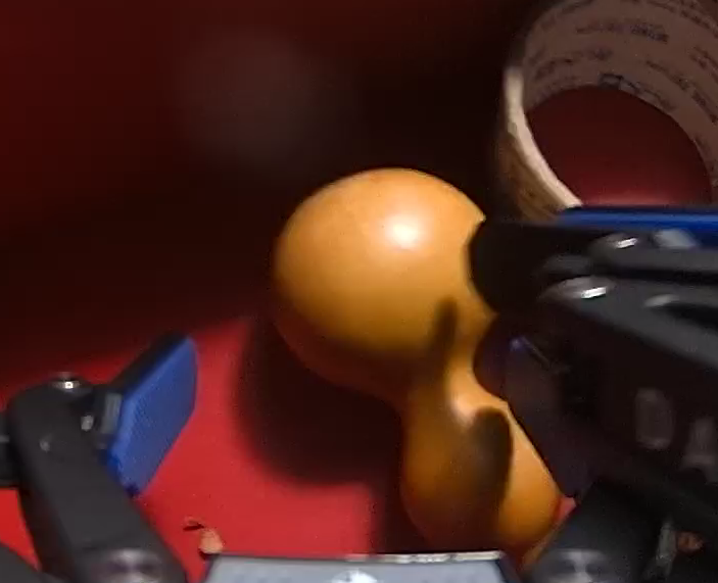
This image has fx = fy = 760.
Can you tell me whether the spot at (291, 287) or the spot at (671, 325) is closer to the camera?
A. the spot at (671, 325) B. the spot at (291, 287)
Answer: A
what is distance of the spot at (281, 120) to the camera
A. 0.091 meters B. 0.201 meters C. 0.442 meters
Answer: B
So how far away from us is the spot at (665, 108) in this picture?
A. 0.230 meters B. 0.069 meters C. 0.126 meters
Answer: A
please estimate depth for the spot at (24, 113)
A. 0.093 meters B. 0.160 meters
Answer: B
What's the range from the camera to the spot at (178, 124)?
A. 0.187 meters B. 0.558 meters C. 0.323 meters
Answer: A
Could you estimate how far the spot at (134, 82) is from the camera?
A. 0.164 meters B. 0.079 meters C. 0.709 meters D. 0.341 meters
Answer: A
